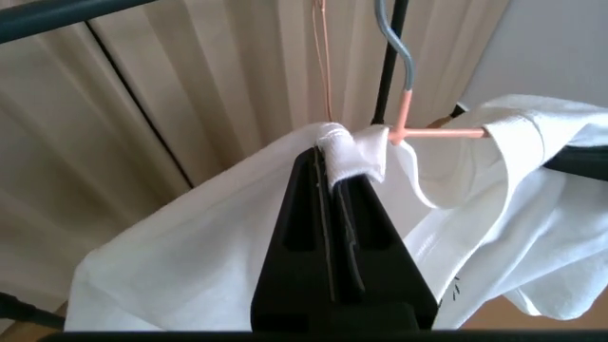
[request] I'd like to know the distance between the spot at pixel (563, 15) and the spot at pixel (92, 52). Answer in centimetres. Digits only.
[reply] 159.9
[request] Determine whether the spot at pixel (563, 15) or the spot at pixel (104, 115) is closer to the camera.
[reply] spot at pixel (104, 115)
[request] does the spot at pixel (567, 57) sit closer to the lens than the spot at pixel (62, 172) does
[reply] No
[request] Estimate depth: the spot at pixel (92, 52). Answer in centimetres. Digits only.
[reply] 66.8
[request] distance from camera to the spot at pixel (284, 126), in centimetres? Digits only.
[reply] 107.3
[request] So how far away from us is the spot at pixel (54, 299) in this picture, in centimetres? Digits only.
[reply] 120.3
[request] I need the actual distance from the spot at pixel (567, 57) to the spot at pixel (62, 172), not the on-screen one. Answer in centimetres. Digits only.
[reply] 183.6
